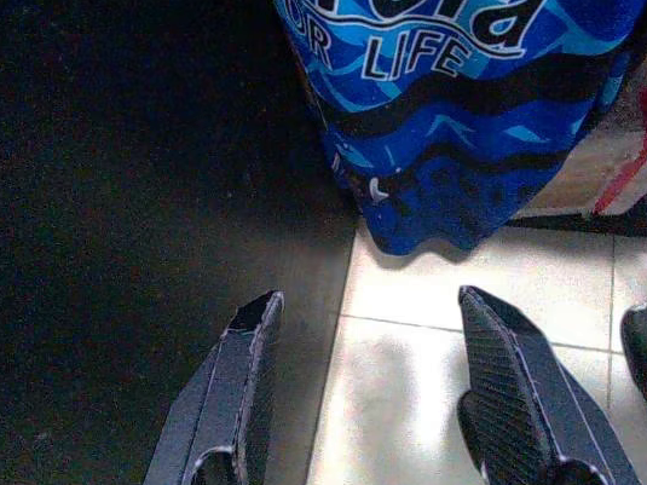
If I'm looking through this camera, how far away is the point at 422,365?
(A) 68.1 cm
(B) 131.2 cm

(A)

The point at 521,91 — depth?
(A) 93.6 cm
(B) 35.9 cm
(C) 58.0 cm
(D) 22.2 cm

(B)

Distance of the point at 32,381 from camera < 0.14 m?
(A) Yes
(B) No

(B)

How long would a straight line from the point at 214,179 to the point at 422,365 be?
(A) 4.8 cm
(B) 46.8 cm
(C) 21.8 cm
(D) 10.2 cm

(B)

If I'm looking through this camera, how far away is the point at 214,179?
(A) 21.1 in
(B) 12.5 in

(B)

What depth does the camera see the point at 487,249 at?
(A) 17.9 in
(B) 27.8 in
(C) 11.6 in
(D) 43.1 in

(B)

